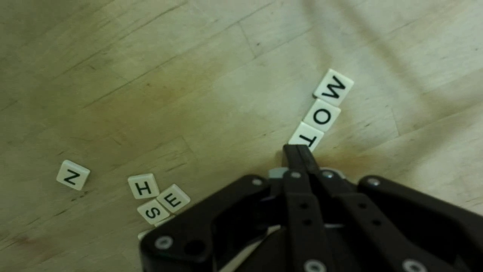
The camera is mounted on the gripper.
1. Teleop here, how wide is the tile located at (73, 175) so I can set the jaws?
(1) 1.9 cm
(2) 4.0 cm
1
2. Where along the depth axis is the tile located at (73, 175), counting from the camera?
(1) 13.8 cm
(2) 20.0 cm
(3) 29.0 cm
2
